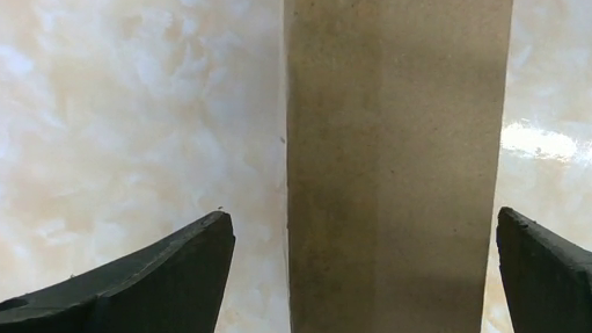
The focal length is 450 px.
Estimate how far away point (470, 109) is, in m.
0.104
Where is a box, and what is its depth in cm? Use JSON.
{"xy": [397, 15], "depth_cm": 9.9}
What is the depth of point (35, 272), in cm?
22.1
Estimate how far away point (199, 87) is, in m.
0.197
